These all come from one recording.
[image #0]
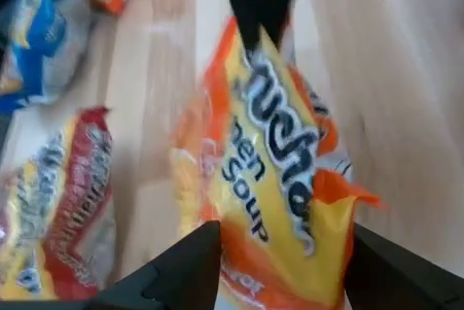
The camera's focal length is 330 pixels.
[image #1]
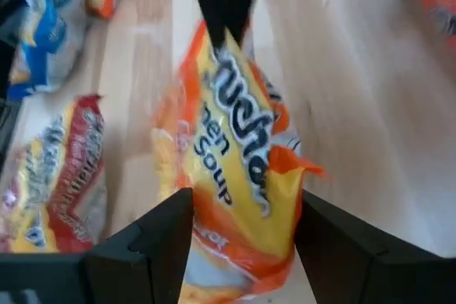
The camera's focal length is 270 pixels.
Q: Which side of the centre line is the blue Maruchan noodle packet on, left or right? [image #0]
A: left
